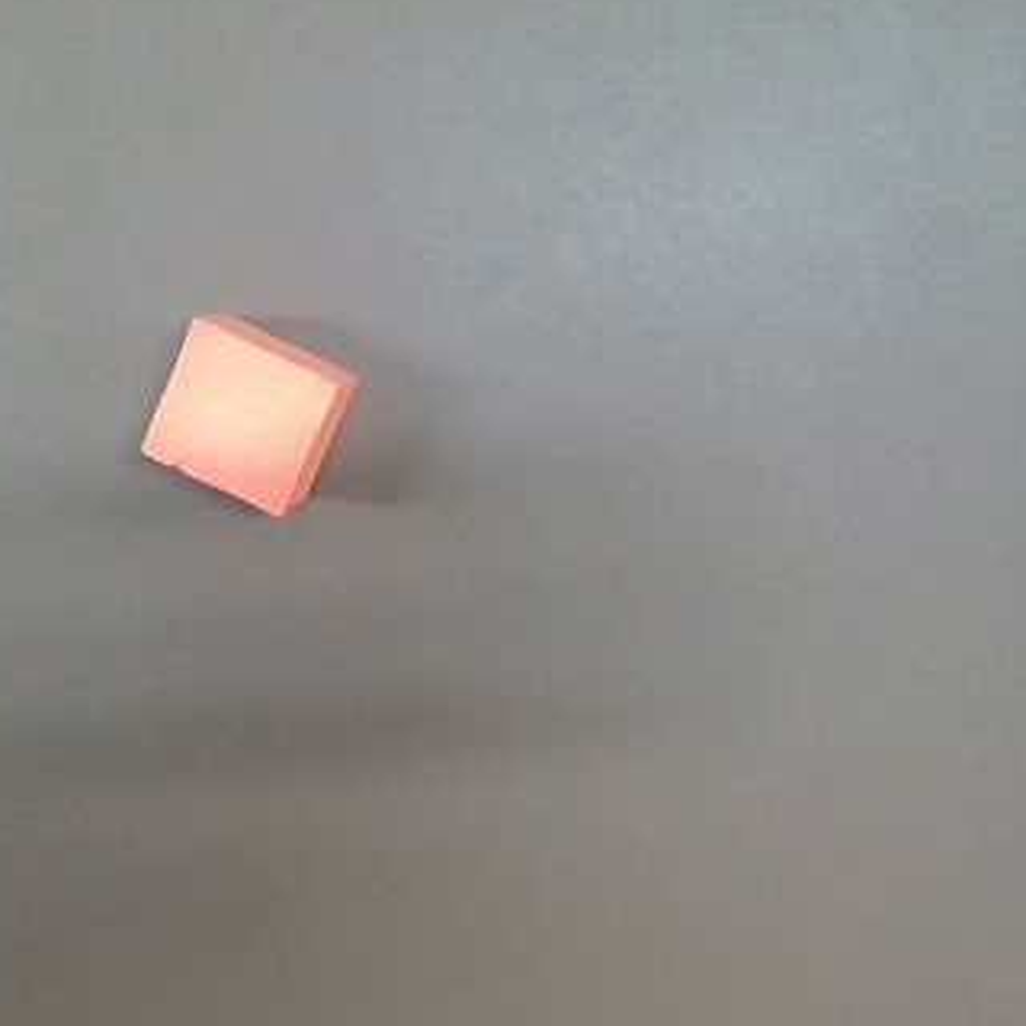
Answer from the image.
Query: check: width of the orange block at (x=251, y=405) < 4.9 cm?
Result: no
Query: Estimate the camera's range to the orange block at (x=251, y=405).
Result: 489 mm
